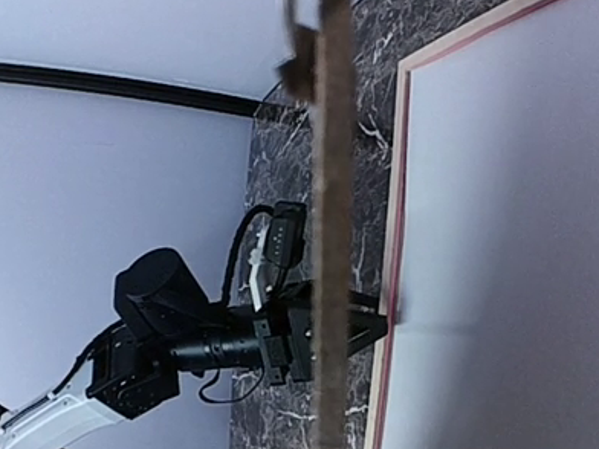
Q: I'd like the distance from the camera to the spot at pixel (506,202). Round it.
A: 13 inches
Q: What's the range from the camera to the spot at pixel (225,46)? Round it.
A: 32 inches
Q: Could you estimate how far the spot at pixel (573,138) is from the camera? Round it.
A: 11 inches
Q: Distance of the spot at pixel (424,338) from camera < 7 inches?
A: no
